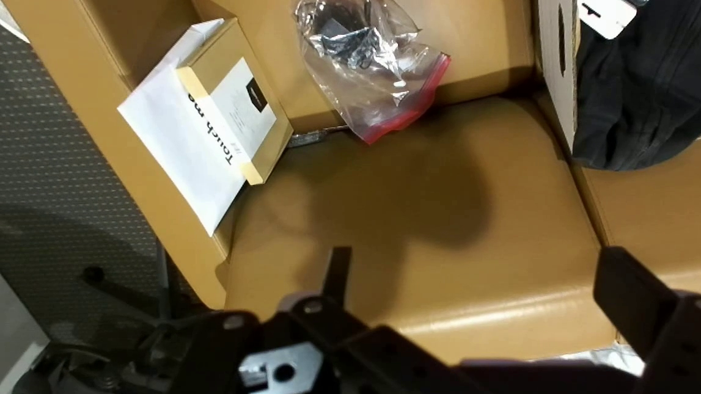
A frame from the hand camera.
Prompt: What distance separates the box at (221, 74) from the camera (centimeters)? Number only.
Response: 71.0

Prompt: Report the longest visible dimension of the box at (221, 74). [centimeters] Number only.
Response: 22.8

